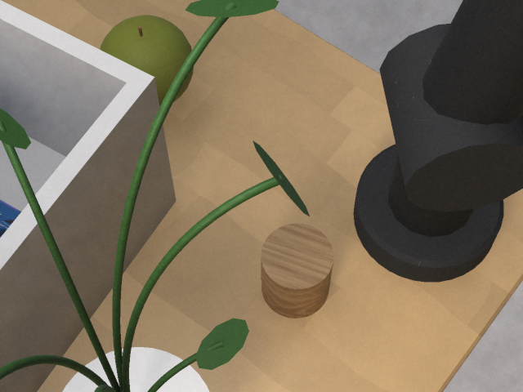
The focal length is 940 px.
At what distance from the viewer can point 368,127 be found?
0.798m

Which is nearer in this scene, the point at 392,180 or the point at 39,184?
the point at 392,180

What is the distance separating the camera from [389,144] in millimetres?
790

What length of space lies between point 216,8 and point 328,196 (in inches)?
15.69

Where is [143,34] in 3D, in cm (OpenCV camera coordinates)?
(-9.5, -13.0, 75.5)

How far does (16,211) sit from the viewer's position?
0.708 metres

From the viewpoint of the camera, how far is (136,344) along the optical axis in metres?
0.705

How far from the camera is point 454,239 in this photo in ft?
2.322

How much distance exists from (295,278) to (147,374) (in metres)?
0.132

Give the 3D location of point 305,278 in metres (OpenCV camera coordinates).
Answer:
(0.031, 0.059, 0.670)

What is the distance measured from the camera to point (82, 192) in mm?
599

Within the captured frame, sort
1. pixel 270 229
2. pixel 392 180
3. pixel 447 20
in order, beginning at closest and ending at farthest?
pixel 392 180 → pixel 270 229 → pixel 447 20

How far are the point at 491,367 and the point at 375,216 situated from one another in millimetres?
982

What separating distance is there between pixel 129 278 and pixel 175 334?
59 mm

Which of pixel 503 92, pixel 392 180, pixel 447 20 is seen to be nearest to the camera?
pixel 503 92

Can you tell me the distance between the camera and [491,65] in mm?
532

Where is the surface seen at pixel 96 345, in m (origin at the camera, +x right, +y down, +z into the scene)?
(-0.085, 0.077, 0.480)

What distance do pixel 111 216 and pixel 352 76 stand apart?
0.904 ft

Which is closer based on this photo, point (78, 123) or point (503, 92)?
point (503, 92)

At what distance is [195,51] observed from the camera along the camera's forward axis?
37.7 centimetres

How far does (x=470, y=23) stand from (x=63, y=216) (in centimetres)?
27.4

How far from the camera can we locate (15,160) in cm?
41.5

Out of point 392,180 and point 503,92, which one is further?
point 392,180
